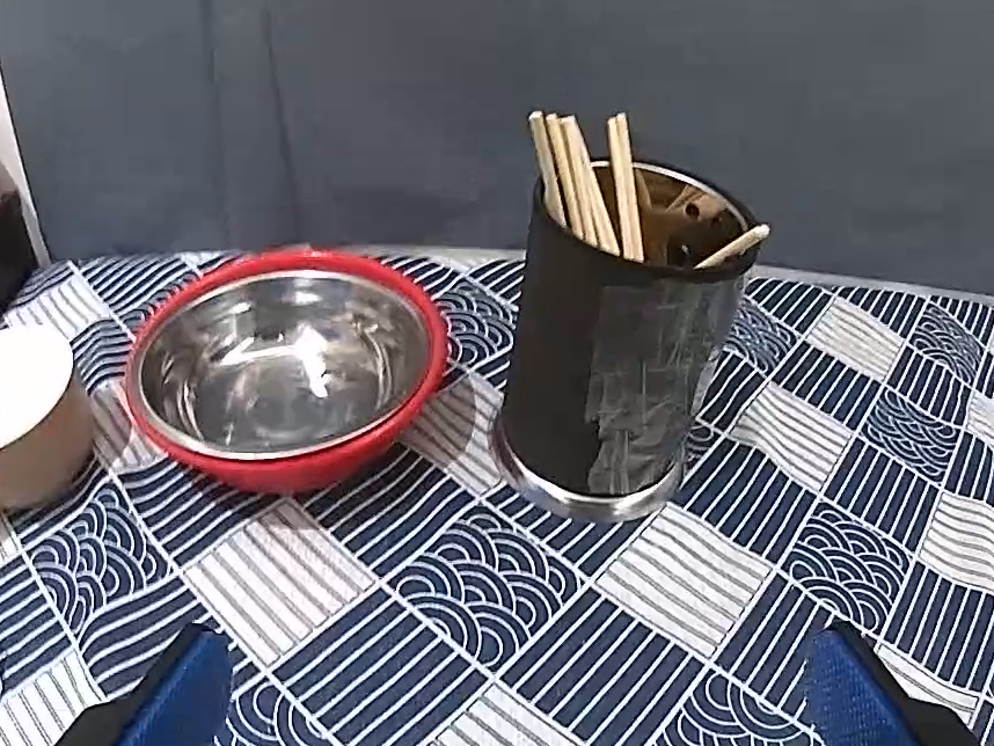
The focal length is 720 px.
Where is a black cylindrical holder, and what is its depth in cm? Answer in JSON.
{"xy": [616, 346], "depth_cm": 30.4}
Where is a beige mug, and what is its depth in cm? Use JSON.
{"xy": [5, 414], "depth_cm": 30.5}
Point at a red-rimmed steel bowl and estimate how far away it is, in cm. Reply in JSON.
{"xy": [282, 372], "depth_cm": 41.1}
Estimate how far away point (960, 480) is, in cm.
43.5
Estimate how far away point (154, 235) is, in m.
0.501
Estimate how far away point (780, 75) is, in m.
0.442
